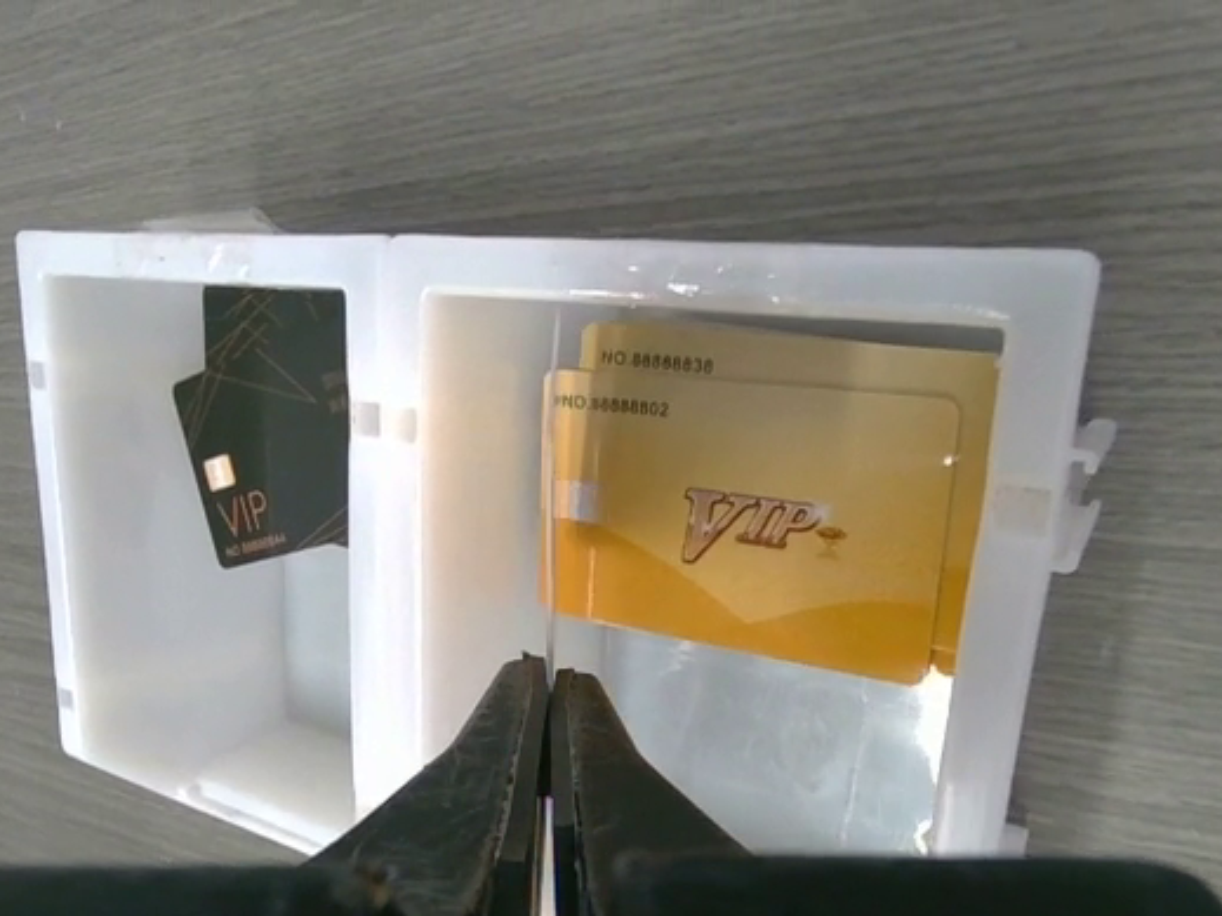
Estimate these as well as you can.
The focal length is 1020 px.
**Listing them left to right as the camera sees them, which should I name first, the gold card seen at (745, 495) or the black card seen at (257, 401)?**
The black card

**In a left-right mirrored copy of the photo, which side of the gold card seen at (745, 495) is the black card seen at (257, 401) on, right or left?**
Right

